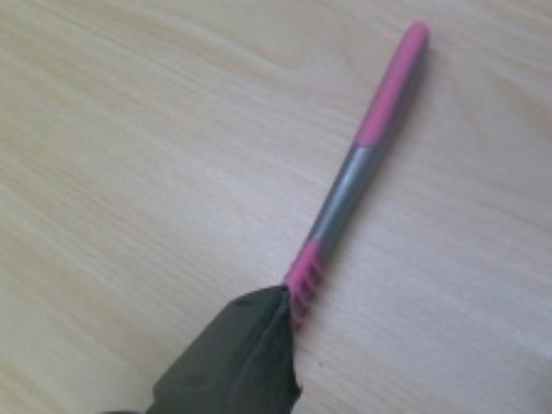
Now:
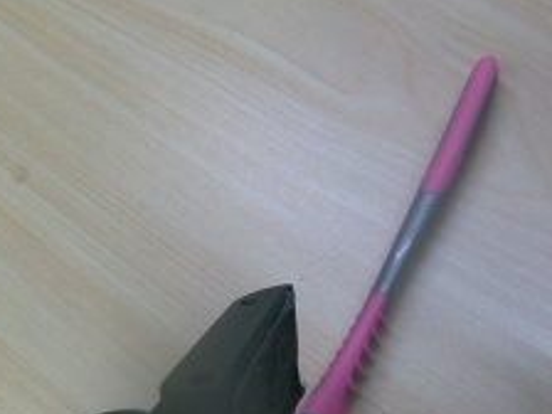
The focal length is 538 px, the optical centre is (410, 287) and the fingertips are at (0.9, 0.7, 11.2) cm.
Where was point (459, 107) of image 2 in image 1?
[390, 69]
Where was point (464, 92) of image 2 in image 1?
[395, 56]
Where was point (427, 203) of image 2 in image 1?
[360, 155]
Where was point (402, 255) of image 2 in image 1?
[336, 205]
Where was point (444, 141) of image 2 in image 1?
[376, 99]
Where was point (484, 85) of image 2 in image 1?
[413, 48]
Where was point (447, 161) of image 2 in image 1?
[379, 116]
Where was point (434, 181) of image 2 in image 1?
[367, 134]
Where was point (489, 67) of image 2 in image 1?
[419, 33]
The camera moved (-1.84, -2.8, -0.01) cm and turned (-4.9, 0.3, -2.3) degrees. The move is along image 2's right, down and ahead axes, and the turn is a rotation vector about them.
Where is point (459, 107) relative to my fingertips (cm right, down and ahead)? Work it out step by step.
In image 1: (390, 69)
Lens distortion: small
With the camera's turn undone = (390, 69) rotated by (4.9, -0.3, 2.3) degrees = (396, 13)
Parallax in y = 13 - 107 = -94 px
Pixels from centre = 13 - 287 = -274 px
Depth = (focal length · move down - pixels from centre · move ahead) / parallax = (538 · (-2.8) - (-274) · (-0.01)) / (-94) = (-1506.4 - 2.74) / (-94) = -1509.14 / (-94) = 16.1 cm
Right of the camera = (x - centre x) · depth / focal length = (459 - 410) · 16.1 / 538 = 1.5 cm
Down from the camera = (y - centre y) · depth / focal length = (107 - 287) · 16.1 / 538 = -5.4 cm
Offset = (right, down, depth) - fingertips = (1.5, -5.4, 16.1) - (0.9, 0.7, 11.2) = (0.6, -6.1, 4.9) cm
Between the fingers? no
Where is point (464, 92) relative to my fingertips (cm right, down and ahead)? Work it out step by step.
In image 1: (395, 56)
Lens distortion: small
With the camera's turn undone = (395, 56) rotated by (4.9, -0.3, 2.3) degrees = (402, -1)
Parallax in y = -1 - 92 = -93 px
Pixels from centre = -1 - 287 = -288 px
Depth = (focal length · move down - pixels from centre · move ahead) / parallax = (538 · (-2.8) - (-288) · (-0.01)) / (-93) = (-1506.4 - 2.88) / (-93) = -1509.28 / (-93) = 16.2 cm
Right of the camera = (x - centre x) · depth / focal length = (464 - 410) · 16.2 / 538 = 1.6 cm
Down from the camera = (y - centre y) · depth / focal length = (92 - 287) · 16.2 / 538 = -5.9 cm
Offset = (right, down, depth) - fingertips = (1.6, -5.9, 16.2) - (0.9, 0.7, 11.2) = (0.7, -6.6, 5.0) cm
Between the fingers? no
